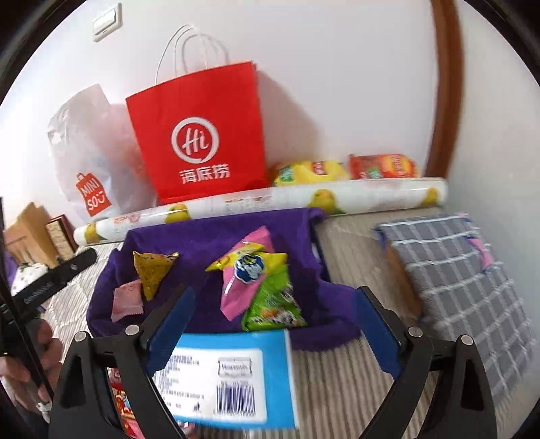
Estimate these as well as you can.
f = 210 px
> distance from camera to the pink-and-yellow packet at pixel <243, 280>?
(1) 22 cm
(2) 40 cm
(3) 12 cm
(4) 7 cm
1
> Along the optical axis, what's the offset from the blue-and-white pack at pixel <222, 375> to the pale pink candy packet at pixel <127, 300>?
(1) 9 cm
(2) 6 cm
1
> Tell me the distance from the camera to the surface at <162, 87>.
(1) 48 cm
(2) 24 cm
2
